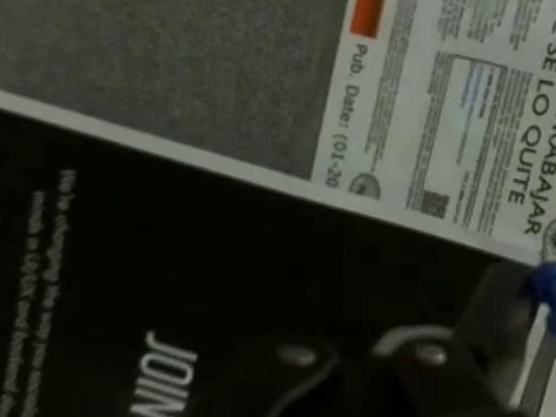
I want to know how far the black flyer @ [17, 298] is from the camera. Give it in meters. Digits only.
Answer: 0.334
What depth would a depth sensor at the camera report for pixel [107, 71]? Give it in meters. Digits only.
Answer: 0.326
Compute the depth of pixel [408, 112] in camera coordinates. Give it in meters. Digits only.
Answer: 0.297
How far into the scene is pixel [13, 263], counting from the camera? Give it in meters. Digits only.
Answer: 0.332
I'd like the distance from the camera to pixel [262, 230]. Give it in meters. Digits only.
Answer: 0.305
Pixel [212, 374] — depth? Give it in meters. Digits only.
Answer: 0.320
